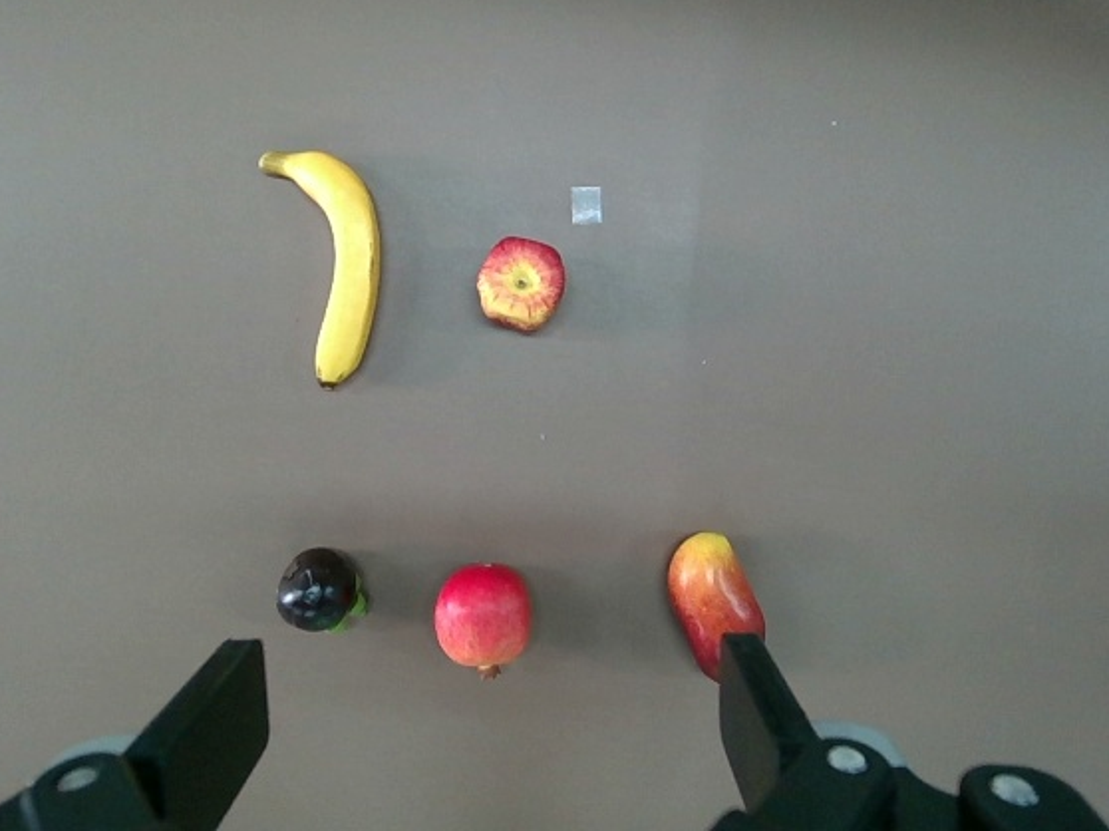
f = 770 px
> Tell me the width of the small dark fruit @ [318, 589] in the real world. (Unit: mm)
66mm.
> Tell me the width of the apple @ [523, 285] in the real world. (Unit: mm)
64mm.
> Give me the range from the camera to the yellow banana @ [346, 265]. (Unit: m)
0.590m.
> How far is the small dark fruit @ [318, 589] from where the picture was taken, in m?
0.579m.
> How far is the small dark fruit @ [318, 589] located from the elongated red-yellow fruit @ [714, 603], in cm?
30.1cm.
